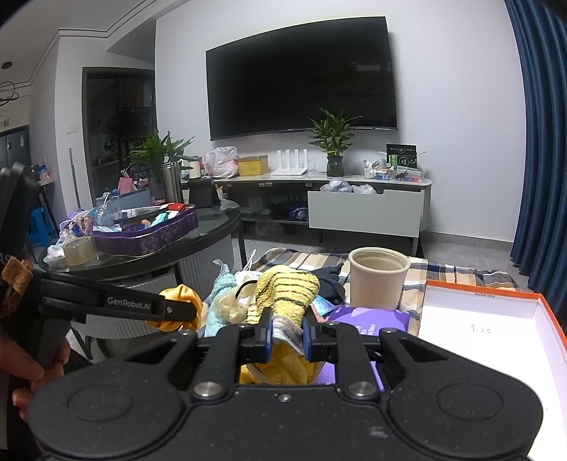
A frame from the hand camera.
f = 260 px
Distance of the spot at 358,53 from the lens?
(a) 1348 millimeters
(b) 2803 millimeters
a
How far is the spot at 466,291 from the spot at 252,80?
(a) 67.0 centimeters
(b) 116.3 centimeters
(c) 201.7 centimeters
c
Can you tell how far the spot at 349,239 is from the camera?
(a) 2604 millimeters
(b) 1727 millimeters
b
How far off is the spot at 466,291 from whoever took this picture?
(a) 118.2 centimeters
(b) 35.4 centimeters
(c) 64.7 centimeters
b
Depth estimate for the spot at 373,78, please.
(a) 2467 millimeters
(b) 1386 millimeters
b
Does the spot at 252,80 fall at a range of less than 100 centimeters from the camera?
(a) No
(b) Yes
a
